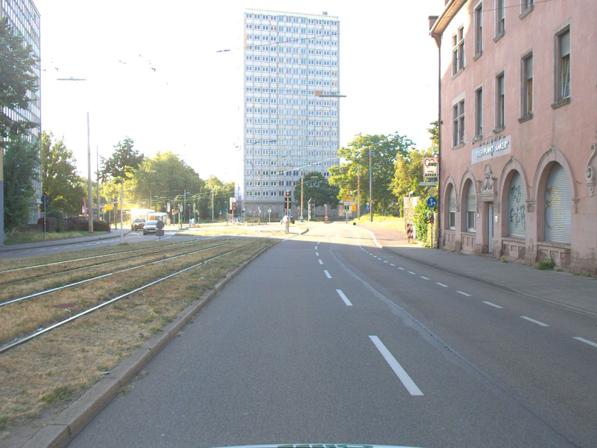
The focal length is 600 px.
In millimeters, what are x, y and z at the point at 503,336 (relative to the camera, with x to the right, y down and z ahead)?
(2935, 1531, 8681)

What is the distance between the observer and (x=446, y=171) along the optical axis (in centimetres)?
3337

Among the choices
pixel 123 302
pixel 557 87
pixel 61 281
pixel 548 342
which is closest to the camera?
pixel 548 342

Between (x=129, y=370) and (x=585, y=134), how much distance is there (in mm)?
15167

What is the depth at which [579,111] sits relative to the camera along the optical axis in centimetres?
1731

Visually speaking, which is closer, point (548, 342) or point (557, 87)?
point (548, 342)

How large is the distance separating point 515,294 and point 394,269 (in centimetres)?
798

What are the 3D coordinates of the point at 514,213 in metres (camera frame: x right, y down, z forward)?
(8.41, -0.39, 23.52)

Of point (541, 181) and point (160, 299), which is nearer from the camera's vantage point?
point (160, 299)

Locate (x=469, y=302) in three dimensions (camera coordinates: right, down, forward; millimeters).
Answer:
(3556, 1546, 12525)

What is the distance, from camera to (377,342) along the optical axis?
813 centimetres

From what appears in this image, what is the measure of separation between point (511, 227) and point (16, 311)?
19.2m

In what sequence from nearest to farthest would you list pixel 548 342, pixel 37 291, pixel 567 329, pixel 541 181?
pixel 548 342, pixel 567 329, pixel 37 291, pixel 541 181

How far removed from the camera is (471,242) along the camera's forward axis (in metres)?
28.7

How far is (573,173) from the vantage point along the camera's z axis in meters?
17.7

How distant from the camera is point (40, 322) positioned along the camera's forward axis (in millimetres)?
7887

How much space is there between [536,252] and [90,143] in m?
49.7

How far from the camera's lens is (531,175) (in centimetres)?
2104

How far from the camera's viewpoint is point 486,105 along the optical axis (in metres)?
26.1

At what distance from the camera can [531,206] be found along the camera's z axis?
2090 centimetres

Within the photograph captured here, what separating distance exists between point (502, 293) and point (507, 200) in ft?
32.8

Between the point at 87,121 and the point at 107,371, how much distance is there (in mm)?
58552

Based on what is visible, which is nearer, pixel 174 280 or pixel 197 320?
pixel 197 320
